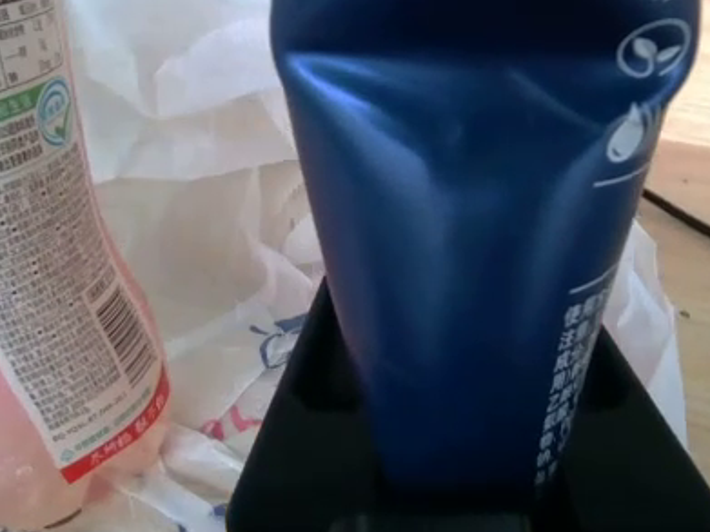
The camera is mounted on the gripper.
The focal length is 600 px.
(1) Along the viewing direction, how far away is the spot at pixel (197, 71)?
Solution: The camera is 21.0 centimeters from the spot at pixel (197, 71).
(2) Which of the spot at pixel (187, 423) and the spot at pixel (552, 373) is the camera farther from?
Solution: The farther one is the spot at pixel (187, 423).
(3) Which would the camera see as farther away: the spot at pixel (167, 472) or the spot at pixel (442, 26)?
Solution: The spot at pixel (167, 472) is further.
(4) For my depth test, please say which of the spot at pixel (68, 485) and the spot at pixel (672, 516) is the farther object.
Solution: I'd go with the spot at pixel (68, 485).
